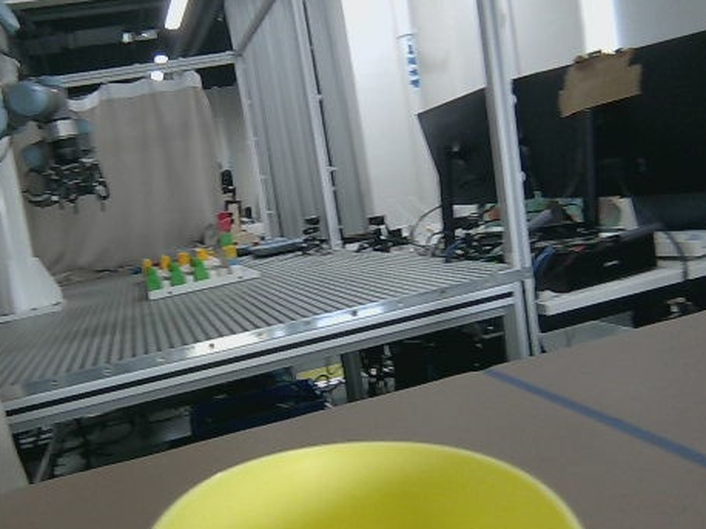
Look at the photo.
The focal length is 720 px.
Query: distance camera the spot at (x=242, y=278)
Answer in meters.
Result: Roughly 1.942 m
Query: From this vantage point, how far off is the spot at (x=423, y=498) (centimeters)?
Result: Roughly 15.1 cm
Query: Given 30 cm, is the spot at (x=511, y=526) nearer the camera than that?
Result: Yes
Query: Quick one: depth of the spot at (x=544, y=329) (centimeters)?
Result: Roughly 131.3 cm
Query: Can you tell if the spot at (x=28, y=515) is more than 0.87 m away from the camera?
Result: No
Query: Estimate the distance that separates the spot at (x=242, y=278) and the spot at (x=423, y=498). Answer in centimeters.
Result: Roughly 181.8 cm
